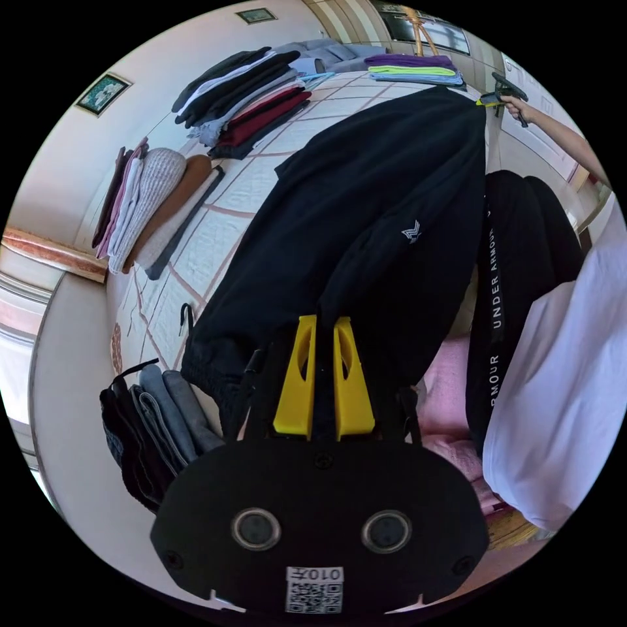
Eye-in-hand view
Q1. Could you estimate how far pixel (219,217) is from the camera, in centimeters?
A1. approximately 40.7 cm

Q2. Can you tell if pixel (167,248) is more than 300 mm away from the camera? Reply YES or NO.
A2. YES

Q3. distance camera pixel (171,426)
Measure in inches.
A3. approximately 8.6 in

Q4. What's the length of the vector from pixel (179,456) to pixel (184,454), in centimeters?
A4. approximately 0.8 cm

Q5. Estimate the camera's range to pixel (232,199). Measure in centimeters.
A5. approximately 40.5 cm

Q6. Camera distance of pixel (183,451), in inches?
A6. approximately 7.6 in

